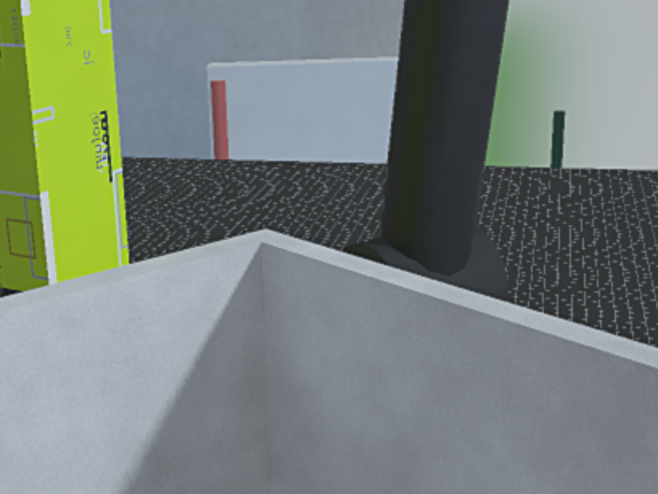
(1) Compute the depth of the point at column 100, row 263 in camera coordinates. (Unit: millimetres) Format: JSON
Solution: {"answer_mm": 509}
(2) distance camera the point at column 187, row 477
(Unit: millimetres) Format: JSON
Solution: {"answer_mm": 354}
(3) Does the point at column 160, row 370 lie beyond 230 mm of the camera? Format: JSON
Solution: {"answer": true}
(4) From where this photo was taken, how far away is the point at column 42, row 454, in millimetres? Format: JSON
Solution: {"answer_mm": 315}
